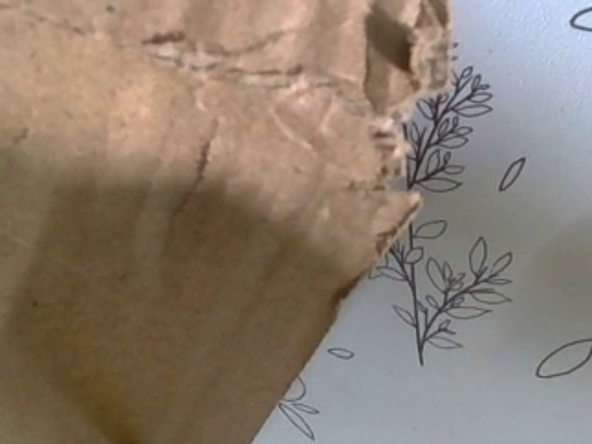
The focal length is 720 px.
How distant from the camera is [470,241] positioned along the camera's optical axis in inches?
4.03

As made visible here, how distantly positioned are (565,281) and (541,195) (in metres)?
0.014

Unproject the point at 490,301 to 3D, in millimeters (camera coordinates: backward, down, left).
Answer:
(-107, 12, -29)

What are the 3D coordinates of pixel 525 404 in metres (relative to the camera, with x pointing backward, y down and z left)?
(-0.115, 0.029, -0.036)

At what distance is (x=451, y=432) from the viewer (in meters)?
0.125

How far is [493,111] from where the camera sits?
90 millimetres

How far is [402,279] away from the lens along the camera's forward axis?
11.1 cm

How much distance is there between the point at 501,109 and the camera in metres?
0.090

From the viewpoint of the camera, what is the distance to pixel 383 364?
0.123 m

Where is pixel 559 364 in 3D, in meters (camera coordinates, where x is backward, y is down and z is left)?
(-0.108, 0.021, -0.039)

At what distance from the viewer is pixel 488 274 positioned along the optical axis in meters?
0.104

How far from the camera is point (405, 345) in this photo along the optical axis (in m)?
0.118

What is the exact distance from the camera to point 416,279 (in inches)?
4.33
